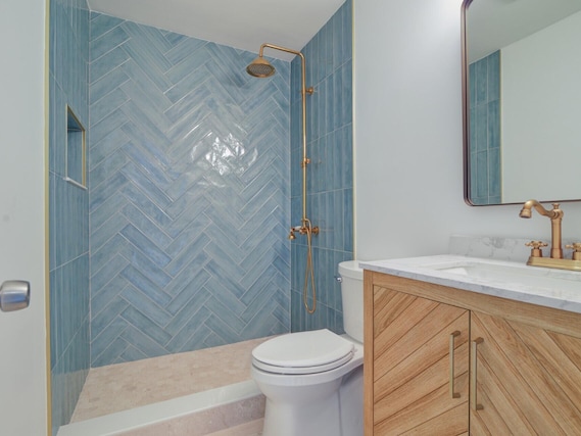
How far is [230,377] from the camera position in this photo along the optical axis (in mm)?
1990

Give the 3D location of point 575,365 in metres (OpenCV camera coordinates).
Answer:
(0.50, 0.26, 0.54)

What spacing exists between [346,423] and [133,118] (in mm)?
2306

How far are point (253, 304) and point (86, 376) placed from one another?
1.21 m

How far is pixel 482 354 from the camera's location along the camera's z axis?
2.24 feet

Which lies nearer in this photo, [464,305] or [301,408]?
[464,305]

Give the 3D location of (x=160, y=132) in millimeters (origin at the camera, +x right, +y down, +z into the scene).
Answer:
(-962, -637, 2303)

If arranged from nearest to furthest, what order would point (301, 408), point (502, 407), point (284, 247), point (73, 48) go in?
point (502, 407) < point (301, 408) < point (73, 48) < point (284, 247)

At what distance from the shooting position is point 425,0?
144 cm

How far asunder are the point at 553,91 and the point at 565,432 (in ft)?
3.21

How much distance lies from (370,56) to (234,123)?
46.8 inches

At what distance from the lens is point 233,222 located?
8.32 ft

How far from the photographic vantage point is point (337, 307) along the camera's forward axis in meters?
2.06

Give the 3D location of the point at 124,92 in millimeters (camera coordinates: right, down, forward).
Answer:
(-1178, -890, 2199)

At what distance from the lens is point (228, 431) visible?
62.9 inches

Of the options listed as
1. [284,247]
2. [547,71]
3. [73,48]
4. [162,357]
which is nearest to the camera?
[547,71]

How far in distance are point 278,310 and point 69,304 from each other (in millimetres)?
1574

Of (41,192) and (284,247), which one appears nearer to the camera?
(41,192)

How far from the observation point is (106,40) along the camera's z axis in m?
2.15

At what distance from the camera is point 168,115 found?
7.63ft

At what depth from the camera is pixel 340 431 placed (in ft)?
4.62

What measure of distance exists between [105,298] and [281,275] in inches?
52.2
